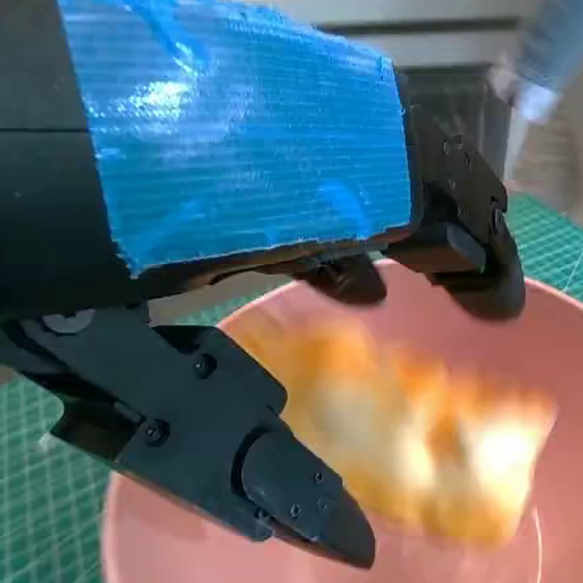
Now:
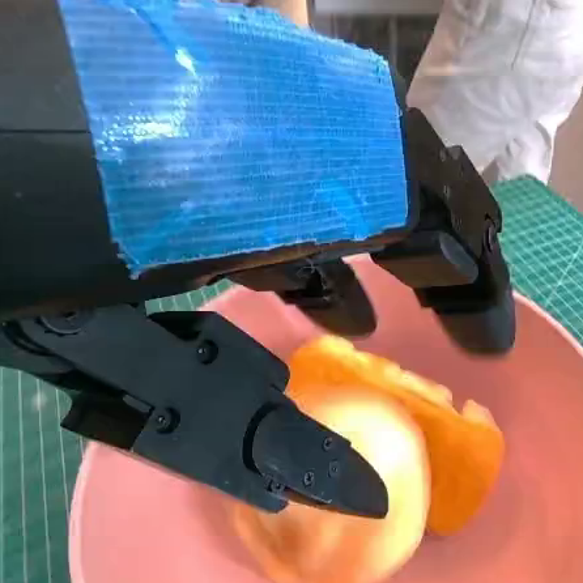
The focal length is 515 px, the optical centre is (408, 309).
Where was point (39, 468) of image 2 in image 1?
[50, 509]
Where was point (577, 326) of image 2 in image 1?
out of view
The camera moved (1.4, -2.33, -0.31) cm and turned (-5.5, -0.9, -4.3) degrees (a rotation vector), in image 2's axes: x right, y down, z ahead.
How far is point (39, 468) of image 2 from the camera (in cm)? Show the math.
Same point in image 1: (50, 509)
Lens distortion: small
Corrected for the turn = (50, 509) rotated by (5.5, 0.9, 4.3) degrees = (60, 427)
Parallax in y = 427 - 468 = -41 px
Pixels from centre = 427 - 309 = 118 px
Depth = (focal length * move down - pixels from centre * move ahead) / parallax = (515 * (-2.33) - 118 * (-0.31)) / (-41) = (-1199.95 - (-36.58)) / (-41) = -1163.37 / (-41) = 28.4 cm
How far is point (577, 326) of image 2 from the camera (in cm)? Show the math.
Same point in image 1: out of view, so can't triangulate
Estimated depth ~ 35.3 cm
